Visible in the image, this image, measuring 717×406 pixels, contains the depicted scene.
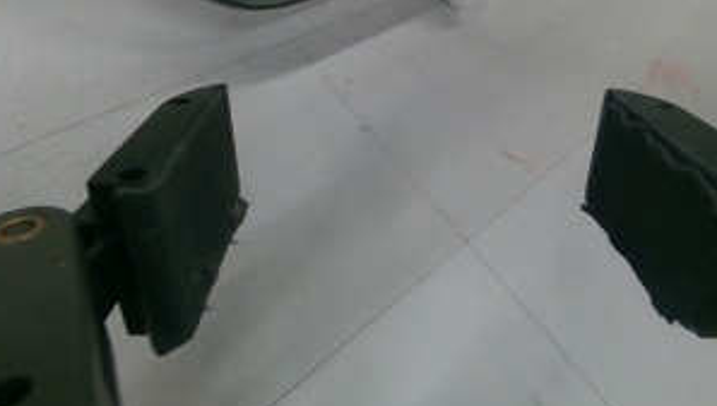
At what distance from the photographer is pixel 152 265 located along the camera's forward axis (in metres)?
0.078

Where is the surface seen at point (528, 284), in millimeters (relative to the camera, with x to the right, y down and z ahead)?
(54, 26, 164)

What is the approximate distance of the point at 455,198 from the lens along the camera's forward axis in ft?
0.566

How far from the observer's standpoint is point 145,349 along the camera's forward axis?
0.129 m

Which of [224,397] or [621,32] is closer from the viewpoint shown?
[224,397]

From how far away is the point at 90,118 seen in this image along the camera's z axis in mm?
152

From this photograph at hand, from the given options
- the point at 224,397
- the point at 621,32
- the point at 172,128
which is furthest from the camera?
the point at 621,32

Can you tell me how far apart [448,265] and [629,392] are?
0.066 metres

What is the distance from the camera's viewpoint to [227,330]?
0.136 meters

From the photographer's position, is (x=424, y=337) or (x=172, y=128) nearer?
(x=172, y=128)

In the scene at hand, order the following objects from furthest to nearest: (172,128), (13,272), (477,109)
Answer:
(477,109)
(172,128)
(13,272)

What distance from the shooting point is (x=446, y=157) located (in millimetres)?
179

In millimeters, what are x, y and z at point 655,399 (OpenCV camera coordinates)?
(90, 60, 157)

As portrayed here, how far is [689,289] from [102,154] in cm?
14.4

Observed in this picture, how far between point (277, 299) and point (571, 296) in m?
0.093

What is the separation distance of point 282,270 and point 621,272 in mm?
115

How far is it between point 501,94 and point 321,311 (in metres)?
0.112

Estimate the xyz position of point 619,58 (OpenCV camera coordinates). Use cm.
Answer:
(12.1, -6.7, 23.2)

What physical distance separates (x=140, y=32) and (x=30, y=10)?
0.106 ft

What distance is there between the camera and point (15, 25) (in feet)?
0.523

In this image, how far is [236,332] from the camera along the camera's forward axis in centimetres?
13.6

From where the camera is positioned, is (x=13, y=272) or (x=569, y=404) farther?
(x=569, y=404)

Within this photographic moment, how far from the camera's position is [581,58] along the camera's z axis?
0.736ft
